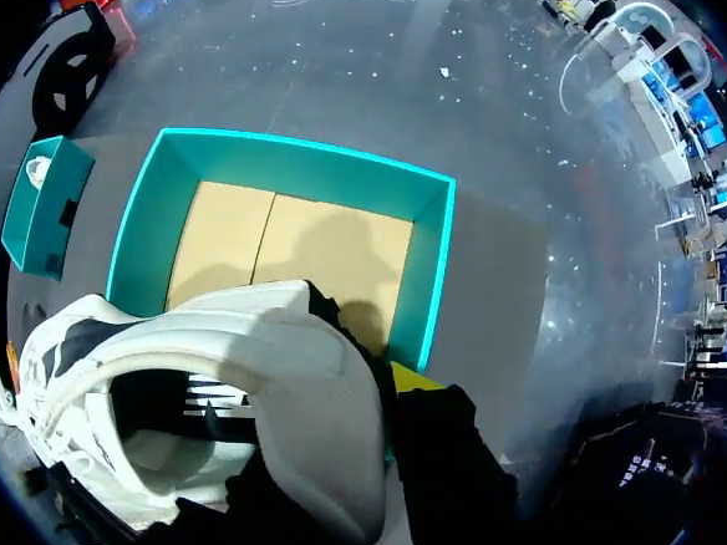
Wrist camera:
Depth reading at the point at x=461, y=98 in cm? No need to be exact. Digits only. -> 44
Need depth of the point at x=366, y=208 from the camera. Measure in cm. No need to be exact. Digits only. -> 37
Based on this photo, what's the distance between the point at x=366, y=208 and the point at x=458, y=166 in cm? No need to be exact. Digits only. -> 19
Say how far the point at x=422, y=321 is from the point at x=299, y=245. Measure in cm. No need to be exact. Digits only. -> 21
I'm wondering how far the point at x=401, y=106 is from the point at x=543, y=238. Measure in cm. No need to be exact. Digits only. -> 37
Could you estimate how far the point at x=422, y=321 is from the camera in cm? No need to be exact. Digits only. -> 25
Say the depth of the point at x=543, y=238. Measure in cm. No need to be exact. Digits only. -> 42
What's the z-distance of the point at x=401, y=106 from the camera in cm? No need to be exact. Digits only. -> 42
